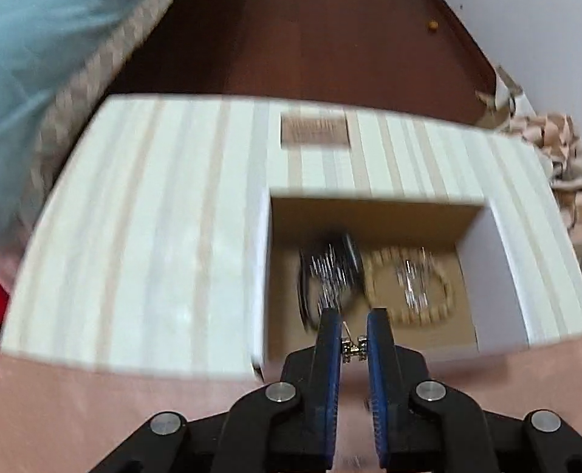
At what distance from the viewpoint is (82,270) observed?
0.294m

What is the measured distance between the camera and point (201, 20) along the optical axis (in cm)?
136.8

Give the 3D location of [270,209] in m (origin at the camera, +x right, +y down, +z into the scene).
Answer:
(-0.014, -0.019, 0.261)

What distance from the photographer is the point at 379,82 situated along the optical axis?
3.847 feet

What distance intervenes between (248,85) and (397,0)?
111.2 centimetres

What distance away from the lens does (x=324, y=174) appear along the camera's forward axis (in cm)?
36.0

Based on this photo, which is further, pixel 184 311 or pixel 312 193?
pixel 184 311

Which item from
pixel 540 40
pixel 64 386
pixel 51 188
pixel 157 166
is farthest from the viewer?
pixel 540 40

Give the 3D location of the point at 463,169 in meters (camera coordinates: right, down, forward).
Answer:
(0.188, -0.074, 0.374)

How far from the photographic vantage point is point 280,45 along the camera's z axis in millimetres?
1268

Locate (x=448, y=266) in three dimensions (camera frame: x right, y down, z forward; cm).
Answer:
(13.7, 2.8, 30.7)

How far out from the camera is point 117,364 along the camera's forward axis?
0.255 metres

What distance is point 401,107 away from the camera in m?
1.112

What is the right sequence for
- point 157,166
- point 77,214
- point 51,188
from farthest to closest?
point 51,188, point 157,166, point 77,214

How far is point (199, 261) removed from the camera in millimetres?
306

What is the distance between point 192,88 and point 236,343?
1043 millimetres

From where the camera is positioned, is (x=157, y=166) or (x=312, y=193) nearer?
(x=312, y=193)

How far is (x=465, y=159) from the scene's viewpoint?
38.2cm

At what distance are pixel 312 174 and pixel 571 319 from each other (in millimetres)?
297

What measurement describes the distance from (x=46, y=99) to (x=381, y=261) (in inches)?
16.65

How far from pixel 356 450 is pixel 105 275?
24.3 centimetres

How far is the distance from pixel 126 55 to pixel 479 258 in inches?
24.24

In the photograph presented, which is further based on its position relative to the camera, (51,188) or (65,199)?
(51,188)
